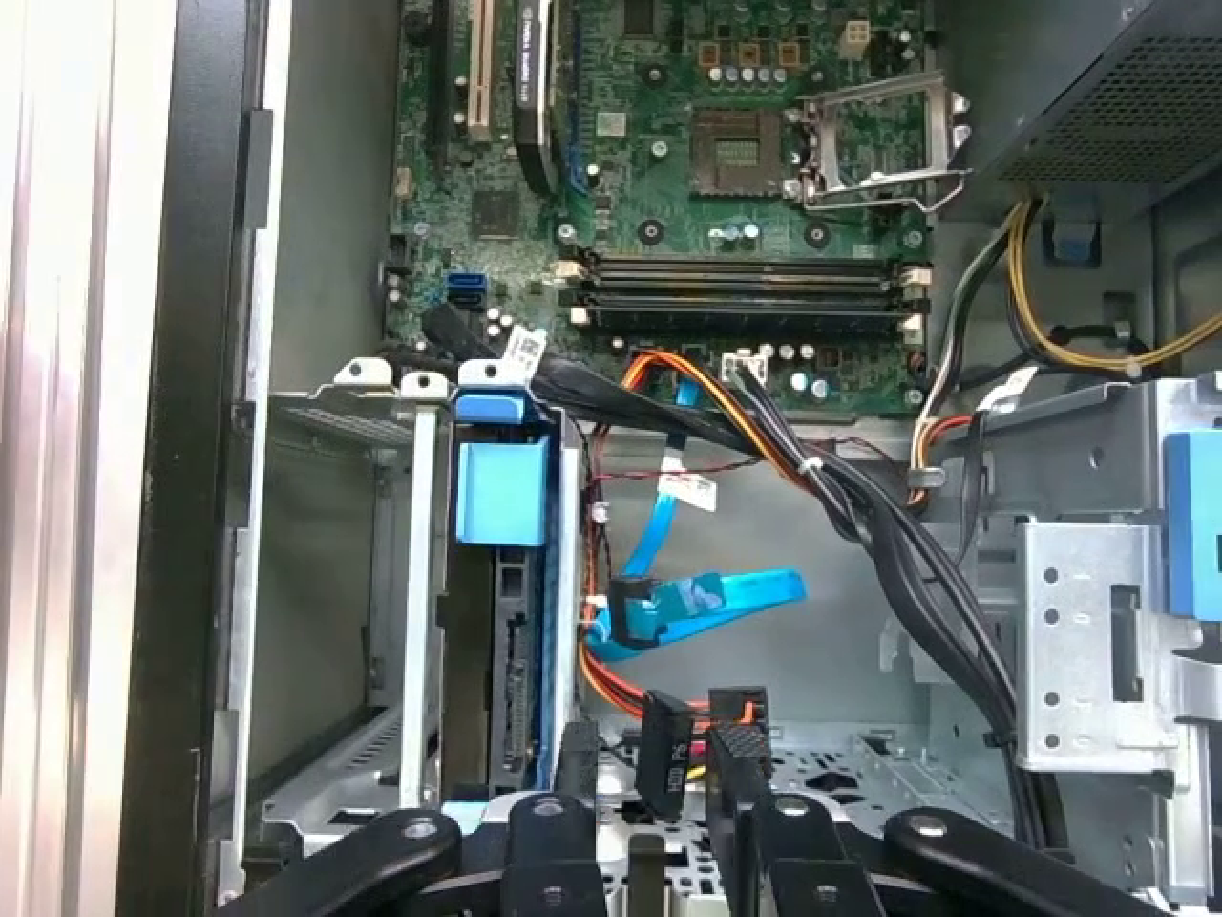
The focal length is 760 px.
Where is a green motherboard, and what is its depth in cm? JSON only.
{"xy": [676, 138], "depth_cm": 34.7}
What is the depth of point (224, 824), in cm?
18.2
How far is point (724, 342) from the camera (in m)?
0.331
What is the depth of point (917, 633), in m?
0.229
